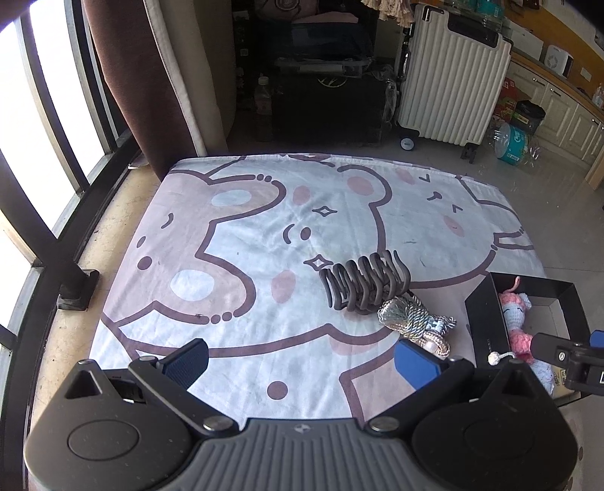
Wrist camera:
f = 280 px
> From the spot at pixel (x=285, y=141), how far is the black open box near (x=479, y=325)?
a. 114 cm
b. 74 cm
b. 74 cm
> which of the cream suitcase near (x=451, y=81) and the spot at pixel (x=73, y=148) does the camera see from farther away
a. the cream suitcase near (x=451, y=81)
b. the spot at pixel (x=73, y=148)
a. the cream suitcase near (x=451, y=81)
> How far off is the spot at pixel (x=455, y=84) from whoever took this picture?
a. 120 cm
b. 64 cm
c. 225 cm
b. 64 cm
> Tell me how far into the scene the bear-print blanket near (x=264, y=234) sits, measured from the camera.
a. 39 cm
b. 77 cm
a. 39 cm
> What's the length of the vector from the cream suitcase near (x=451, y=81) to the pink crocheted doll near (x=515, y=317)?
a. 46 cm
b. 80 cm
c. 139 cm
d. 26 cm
b. 80 cm
